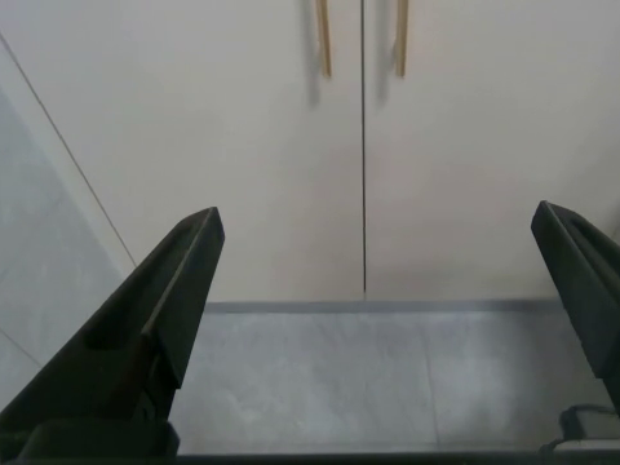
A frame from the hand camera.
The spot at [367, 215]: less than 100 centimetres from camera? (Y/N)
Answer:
Y
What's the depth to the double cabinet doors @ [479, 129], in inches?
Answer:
about 20.2 inches
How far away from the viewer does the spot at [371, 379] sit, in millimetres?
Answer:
about 763 millimetres
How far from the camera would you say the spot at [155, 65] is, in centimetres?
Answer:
about 48.3 centimetres
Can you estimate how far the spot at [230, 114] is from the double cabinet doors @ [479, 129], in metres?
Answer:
about 0.313 metres
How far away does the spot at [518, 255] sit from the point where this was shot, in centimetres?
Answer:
about 66.9 centimetres
